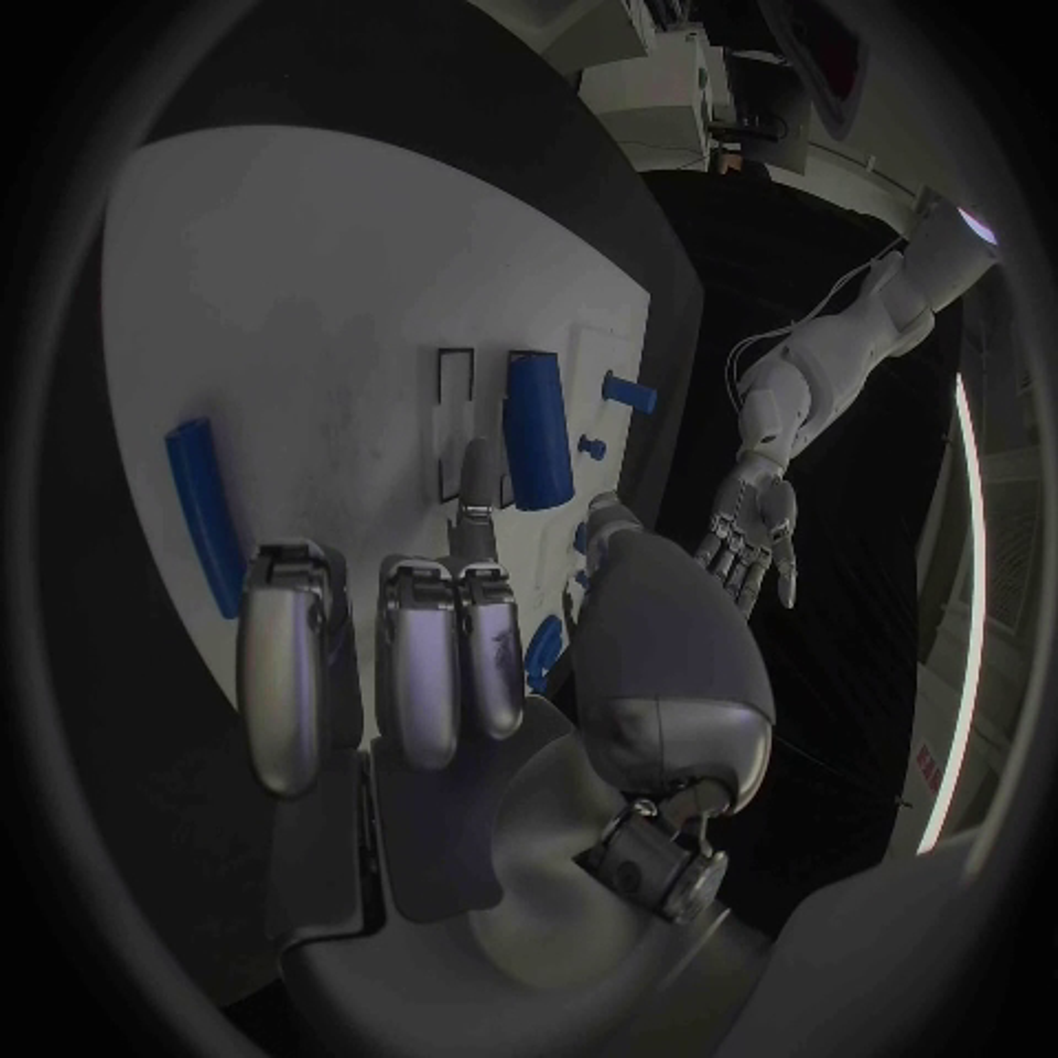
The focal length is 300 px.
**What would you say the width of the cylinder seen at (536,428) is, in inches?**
Approx. 1.2 in

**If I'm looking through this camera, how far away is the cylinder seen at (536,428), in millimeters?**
Approx. 139 mm

